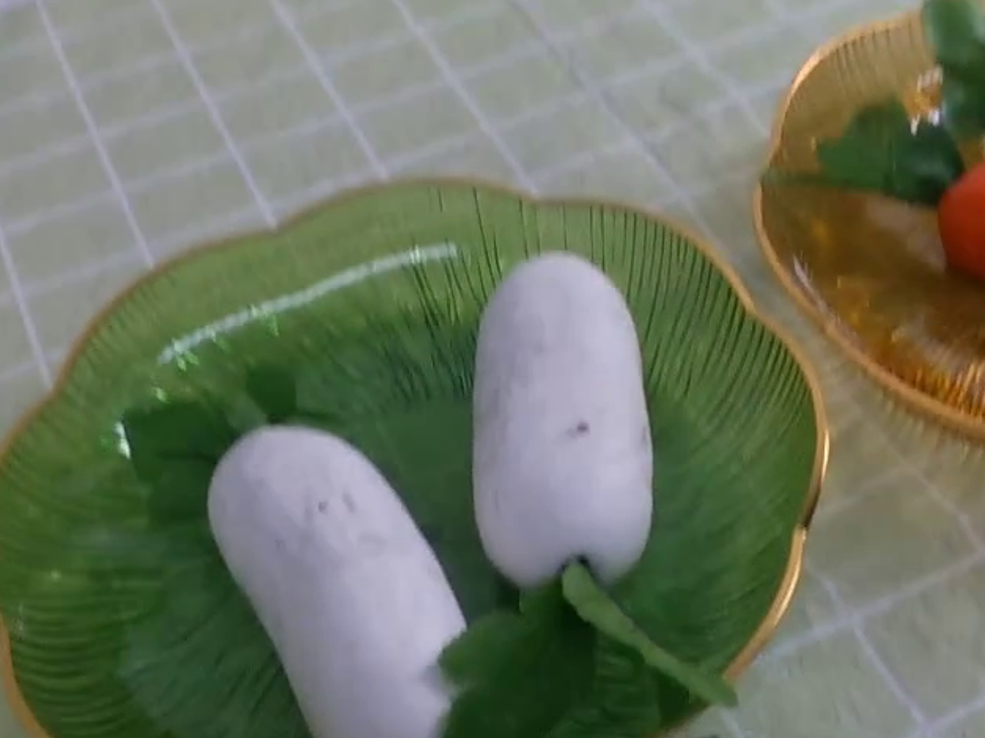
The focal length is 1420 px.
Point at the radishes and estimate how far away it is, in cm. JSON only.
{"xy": [343, 601], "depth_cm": 36.8}
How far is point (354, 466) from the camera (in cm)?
40.4
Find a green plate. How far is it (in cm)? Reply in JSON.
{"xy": [43, 428], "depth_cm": 43.9}
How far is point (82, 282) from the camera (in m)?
0.54
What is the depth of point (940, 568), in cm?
42.8
